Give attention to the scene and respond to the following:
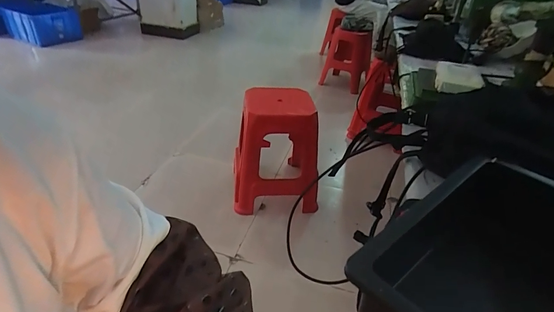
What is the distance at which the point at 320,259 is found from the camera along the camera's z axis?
54.32 inches

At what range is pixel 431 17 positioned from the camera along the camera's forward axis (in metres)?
1.594

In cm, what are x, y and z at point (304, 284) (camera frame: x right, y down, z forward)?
(10.6, 49.0, 127.6)

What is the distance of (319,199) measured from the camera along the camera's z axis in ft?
5.152

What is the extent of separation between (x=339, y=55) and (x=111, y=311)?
274.1 centimetres

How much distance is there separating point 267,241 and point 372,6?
213.5 cm

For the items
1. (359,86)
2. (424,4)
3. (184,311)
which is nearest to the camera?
(184,311)

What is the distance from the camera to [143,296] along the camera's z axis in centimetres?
31.2

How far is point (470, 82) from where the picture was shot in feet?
2.636

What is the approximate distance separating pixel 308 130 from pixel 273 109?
246 millimetres

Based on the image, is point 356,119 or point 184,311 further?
point 356,119

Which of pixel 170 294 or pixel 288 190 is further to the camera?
pixel 288 190

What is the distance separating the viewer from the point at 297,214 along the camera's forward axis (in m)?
1.491

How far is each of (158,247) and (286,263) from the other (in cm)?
104.6

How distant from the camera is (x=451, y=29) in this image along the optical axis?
1631 millimetres

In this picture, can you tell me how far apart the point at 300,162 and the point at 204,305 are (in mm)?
1465

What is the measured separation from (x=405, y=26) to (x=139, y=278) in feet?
5.522

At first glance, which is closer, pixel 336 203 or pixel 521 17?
pixel 521 17

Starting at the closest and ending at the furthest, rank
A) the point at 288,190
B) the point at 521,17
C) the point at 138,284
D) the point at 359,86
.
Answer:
1. the point at 138,284
2. the point at 521,17
3. the point at 288,190
4. the point at 359,86

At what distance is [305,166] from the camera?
1719 mm

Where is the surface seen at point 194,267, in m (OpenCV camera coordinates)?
(-0.085, 0.114, 0.345)

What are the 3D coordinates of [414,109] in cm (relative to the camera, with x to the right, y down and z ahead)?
(32.2, -10.9, 78.5)

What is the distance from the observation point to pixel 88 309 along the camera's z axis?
0.306m
